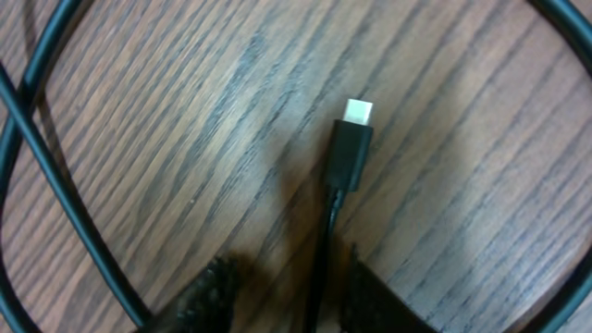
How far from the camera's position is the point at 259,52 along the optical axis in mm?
98

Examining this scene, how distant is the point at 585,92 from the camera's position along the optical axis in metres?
0.089

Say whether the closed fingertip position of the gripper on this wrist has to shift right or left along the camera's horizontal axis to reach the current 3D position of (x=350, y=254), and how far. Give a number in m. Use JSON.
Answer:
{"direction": "right", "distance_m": 0.019}

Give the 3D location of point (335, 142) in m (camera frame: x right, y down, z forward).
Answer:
(0.013, -0.007, 0.092)

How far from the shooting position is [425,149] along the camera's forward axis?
9.5cm

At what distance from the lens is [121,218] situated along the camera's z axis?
0.107 metres

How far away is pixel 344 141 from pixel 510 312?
7.7 cm

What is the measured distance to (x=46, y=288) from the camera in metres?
0.112

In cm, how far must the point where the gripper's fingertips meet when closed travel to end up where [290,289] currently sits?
1.1

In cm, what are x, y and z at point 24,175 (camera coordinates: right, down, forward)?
(-10.0, 0.4, 11.0)

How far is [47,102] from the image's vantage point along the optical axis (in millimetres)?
107

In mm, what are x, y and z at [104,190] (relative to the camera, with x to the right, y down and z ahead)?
(-68, 9, 107)

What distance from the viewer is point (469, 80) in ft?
0.303

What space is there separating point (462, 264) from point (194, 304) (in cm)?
8.2

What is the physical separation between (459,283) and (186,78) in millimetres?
113

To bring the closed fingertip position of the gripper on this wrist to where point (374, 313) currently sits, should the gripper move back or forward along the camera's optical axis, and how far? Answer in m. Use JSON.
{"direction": "back", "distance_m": 0.028}

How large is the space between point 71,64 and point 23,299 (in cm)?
9.1

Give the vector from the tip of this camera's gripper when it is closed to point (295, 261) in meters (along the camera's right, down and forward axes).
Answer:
(0.001, -0.002, 0.007)

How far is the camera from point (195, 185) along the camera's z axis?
0.104 meters

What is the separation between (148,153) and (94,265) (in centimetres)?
4.7

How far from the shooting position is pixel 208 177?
4.05 inches

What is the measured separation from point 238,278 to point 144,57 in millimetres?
83
